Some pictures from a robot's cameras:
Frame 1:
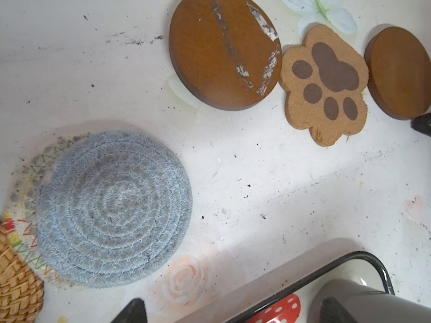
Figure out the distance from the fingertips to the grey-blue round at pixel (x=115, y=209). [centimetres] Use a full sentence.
Measured from the fingertips, the grey-blue round at pixel (x=115, y=209) is 12.7 centimeters away.
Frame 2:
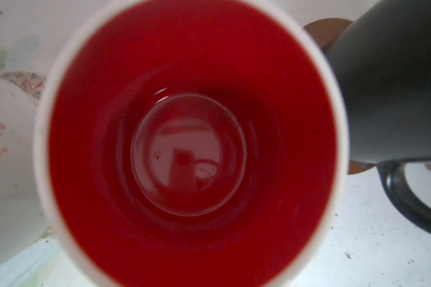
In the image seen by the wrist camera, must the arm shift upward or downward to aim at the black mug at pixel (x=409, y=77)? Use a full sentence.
From the wrist cam's viewpoint, getting the tool on the black mug at pixel (x=409, y=77) means going up.
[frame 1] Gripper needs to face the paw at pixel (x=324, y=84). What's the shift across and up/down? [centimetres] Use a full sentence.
The lateral and vertical move bringing the gripper in line with the paw at pixel (x=324, y=84) is 10.2 centimeters right and 4.9 centimeters up.
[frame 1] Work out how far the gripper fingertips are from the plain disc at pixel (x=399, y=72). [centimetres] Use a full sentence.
Measured from the fingertips, the plain disc at pixel (x=399, y=72) is 33.8 centimeters away.
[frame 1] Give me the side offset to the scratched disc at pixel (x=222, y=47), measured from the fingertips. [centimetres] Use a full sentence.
The off-center distance of the scratched disc at pixel (x=222, y=47) from the gripper centerline is 0.8 centimeters left.
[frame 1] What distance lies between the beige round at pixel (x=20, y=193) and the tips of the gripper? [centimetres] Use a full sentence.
From the end effector fingertips to the beige round at pixel (x=20, y=193) it is 16.5 centimeters.
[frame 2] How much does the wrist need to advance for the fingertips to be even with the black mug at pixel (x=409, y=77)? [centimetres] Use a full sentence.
The approach-axis offset between the TCP and the black mug at pixel (x=409, y=77) is 1.2 centimeters.
